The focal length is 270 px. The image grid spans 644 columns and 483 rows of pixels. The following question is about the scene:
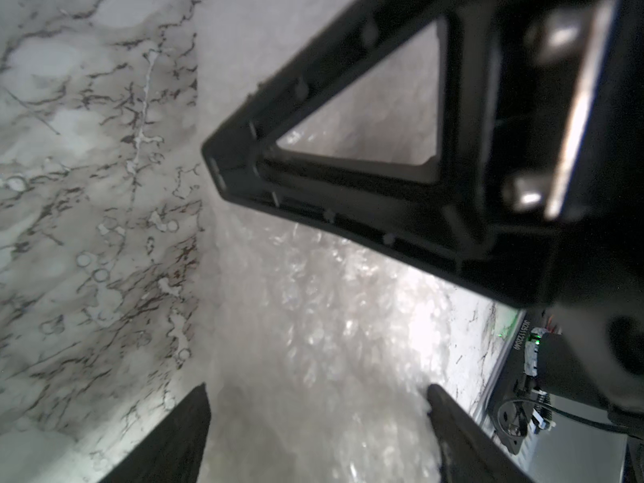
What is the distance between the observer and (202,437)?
86mm

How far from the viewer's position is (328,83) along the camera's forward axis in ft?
0.202

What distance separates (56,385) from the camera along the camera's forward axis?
9.1 cm

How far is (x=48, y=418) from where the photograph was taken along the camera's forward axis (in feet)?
0.292

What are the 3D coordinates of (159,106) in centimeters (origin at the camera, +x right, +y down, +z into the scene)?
(-7.1, -5.5, 11.4)

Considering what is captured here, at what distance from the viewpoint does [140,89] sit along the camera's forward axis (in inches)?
4.31

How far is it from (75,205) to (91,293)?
0.105 ft

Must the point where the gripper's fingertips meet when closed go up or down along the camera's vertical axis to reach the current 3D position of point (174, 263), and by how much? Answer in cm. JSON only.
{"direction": "up", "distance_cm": 4.2}

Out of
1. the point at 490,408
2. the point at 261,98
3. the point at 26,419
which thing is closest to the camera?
the point at 261,98

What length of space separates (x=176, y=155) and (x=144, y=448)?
0.102 metres

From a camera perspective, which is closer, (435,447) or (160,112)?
(435,447)

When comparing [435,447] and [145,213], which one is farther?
[145,213]

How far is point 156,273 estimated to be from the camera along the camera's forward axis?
0.364 feet

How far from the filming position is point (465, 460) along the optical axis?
0.228ft

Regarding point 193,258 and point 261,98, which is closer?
point 261,98

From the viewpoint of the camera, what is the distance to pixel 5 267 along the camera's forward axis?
0.278 feet

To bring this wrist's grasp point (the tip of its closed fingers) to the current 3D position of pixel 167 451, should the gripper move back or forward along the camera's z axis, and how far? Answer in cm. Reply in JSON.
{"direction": "back", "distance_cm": 2.9}

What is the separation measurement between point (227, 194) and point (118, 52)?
8.2 cm

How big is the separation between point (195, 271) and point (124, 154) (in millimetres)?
53

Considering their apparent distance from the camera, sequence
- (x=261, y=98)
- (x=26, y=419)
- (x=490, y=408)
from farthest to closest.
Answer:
(x=490, y=408)
(x=26, y=419)
(x=261, y=98)

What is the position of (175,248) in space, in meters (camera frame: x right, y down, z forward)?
(-0.065, 0.003, 0.116)

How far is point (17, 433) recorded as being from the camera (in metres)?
0.084

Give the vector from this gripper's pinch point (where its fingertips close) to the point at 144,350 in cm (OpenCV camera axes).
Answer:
(-6.8, -0.9, 1.3)

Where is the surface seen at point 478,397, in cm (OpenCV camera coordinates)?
(15.5, 14.5, 27.6)

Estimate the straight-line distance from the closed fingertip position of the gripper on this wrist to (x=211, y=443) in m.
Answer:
0.056

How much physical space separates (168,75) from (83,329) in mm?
104

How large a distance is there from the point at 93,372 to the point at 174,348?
28 millimetres
